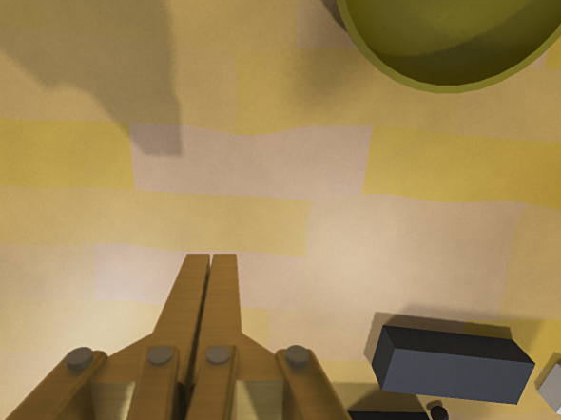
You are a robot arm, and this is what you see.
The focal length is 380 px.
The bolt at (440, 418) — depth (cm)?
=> 23.0 centimeters
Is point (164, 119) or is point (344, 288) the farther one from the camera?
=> point (344, 288)
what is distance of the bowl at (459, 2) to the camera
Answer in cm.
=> 15.5 centimeters
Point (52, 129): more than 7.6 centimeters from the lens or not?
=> yes
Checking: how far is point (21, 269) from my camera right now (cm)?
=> 18.7 centimeters
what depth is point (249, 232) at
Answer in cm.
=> 18.9 centimeters
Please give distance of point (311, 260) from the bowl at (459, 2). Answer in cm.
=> 13.2 centimeters
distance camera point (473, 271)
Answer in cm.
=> 20.6 centimeters
